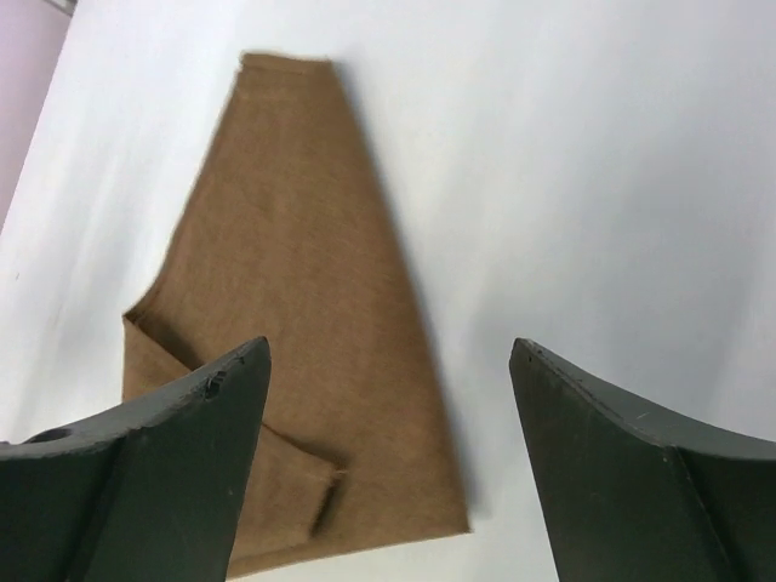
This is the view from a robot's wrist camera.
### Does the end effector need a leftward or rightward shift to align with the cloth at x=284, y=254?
left

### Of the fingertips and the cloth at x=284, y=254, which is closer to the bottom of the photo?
the fingertips

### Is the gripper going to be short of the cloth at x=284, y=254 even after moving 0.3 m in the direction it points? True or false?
false

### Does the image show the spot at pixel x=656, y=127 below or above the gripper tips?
above

